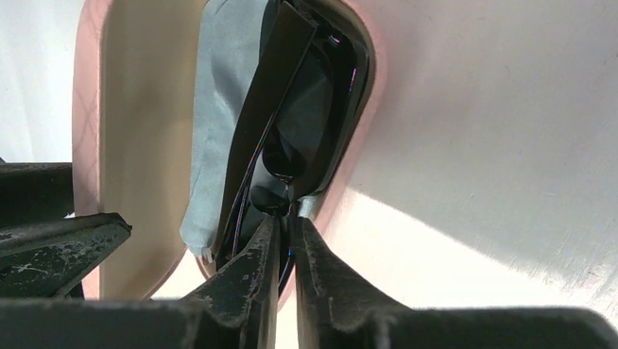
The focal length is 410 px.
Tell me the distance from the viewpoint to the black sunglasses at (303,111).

About 12.7 centimeters from the camera.

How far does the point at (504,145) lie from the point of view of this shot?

Somewhere near 12.4 centimeters.

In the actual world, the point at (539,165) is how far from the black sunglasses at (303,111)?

Estimated: 7.1 centimeters.

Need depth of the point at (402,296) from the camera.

Close to 16.6 centimeters.

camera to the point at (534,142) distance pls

I'd say 11.9 centimeters.

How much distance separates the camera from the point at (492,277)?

I'd estimate 14.0 centimeters.

